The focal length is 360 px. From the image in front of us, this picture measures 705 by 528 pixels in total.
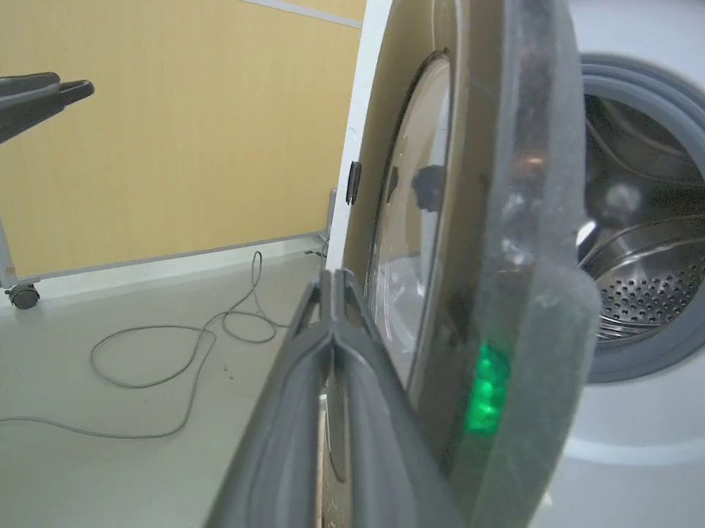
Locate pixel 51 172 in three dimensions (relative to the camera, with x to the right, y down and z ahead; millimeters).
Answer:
(-672, -204, 743)

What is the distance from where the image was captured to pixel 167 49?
2.531 feet

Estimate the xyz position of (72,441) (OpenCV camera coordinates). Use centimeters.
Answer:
(-47.9, 30.7, 57.2)

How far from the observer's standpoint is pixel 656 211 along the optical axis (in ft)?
1.162

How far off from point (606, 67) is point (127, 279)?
3.665ft

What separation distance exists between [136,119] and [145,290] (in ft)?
1.542

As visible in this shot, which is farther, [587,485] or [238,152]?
[238,152]

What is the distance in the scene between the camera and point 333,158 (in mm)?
1266

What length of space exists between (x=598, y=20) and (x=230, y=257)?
1.080 meters

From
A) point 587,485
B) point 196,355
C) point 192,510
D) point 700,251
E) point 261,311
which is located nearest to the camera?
point 700,251

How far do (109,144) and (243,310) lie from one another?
526 millimetres

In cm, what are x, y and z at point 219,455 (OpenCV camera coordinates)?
(-23.3, 33.7, 61.3)

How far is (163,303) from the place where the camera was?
3.149ft

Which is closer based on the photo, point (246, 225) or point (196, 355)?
point (196, 355)

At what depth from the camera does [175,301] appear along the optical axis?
38.67 inches

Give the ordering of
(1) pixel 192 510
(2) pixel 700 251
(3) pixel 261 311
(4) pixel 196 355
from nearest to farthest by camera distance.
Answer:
(2) pixel 700 251
(1) pixel 192 510
(4) pixel 196 355
(3) pixel 261 311

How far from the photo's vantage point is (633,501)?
1.227 feet

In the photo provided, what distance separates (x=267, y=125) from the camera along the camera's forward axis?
1.041 m

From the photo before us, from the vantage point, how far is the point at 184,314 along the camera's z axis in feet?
3.071

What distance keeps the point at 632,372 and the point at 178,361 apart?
2.613ft

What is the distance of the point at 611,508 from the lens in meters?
0.393

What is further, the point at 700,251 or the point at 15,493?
the point at 15,493

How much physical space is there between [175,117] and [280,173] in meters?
0.363
